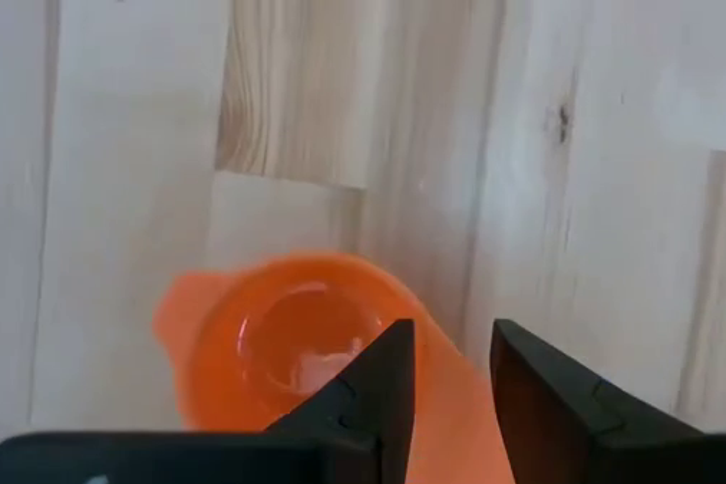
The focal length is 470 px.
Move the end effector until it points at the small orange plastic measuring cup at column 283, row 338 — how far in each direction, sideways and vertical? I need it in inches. 1.8 to the left; 0.5 down
